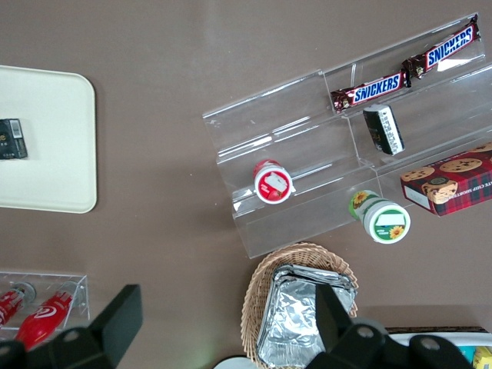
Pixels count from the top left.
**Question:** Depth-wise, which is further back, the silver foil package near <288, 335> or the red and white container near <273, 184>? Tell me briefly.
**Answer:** The silver foil package is further away.

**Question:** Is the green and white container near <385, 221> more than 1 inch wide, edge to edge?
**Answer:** yes

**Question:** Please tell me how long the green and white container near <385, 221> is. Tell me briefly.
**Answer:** My estimate is 3.5 inches.

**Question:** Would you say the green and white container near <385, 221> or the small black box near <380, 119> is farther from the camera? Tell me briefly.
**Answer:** The small black box is further away.

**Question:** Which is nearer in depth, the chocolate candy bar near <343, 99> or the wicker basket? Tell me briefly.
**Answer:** The chocolate candy bar is closer to the camera.

